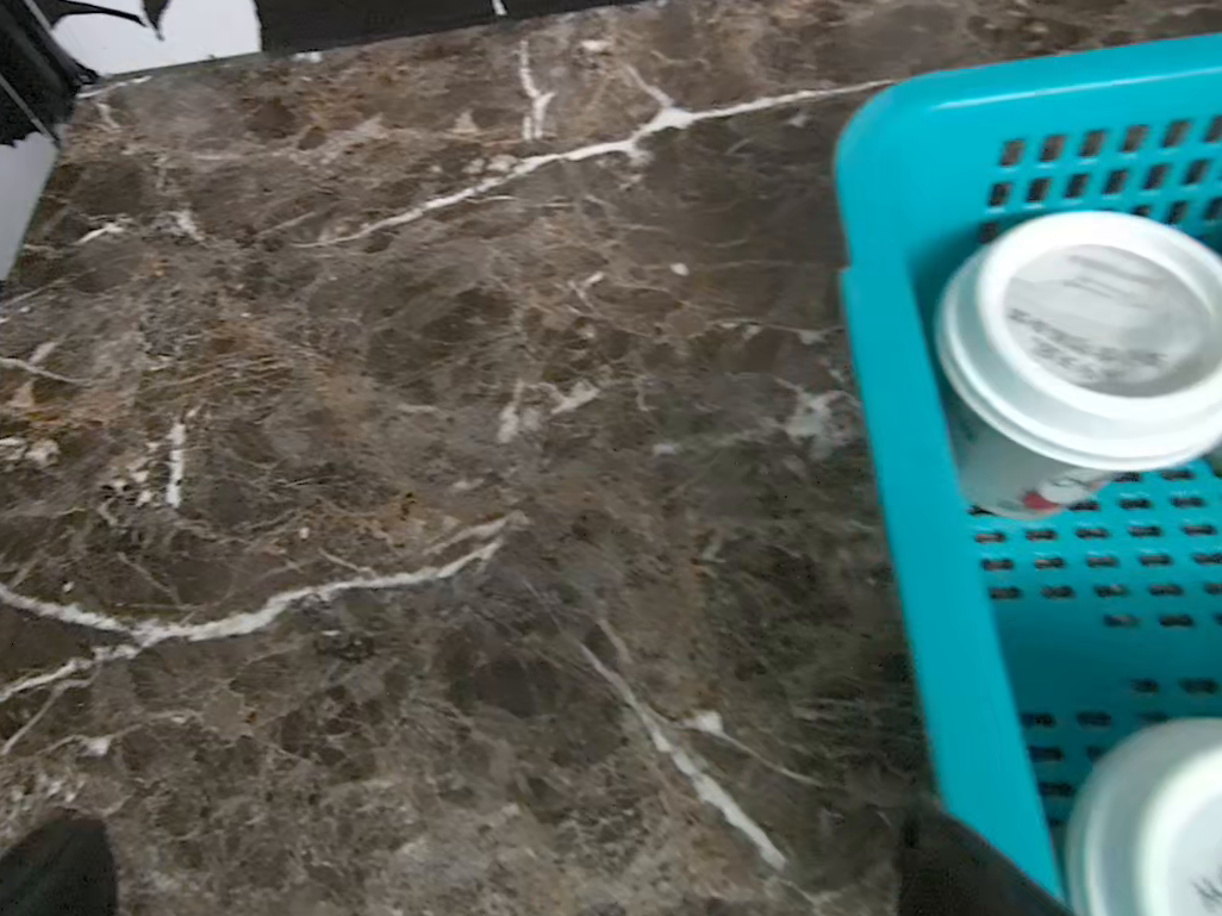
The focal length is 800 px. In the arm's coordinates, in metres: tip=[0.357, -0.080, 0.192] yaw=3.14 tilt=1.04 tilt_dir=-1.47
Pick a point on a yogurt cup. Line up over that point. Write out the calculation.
Yogurt cup: at (1096, 351)
Where the gripper would land: (602, 904)
Gap right in the picture: about 0.148 m
Gap up in the picture: about 0.117 m
Picture right, in the arm's axes = (cos(yaw), sin(yaw)) = (cos(3.14), sin(3.14)) = (-1.000, 0.002)
Picture up, in the arm's axes = (-sin(yaw), cos(yaw)) = (-0.002, -1.000)
Move = gap right * picture right + gap up * picture up = 0.148 * (-1.000, 0.002) + 0.117 * (-0.002, -1.000) = (-0.148, -0.117) m
Target = tip + move = (0.357, -0.080) + (-0.148, -0.117) = (0.209, -0.197) m
Length of the move = sqrt((-0.148)^2 + (-0.117)^2) = 0.189 m
Already lined up (within 0.02 m)? 0.189 >= 0.02, so no
